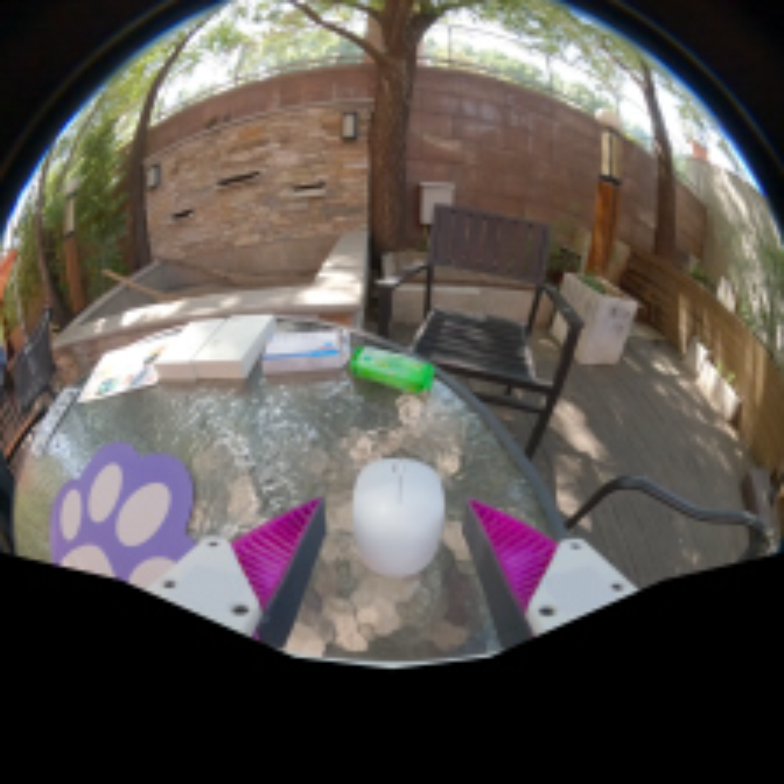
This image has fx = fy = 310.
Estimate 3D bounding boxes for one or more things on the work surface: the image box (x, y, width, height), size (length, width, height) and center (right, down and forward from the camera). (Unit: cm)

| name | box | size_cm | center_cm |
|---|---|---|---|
| white computer mouse | [354, 458, 90, 120] | [8.2, 6.1, 3.5] | [0.3, 8.7, 19.9] |

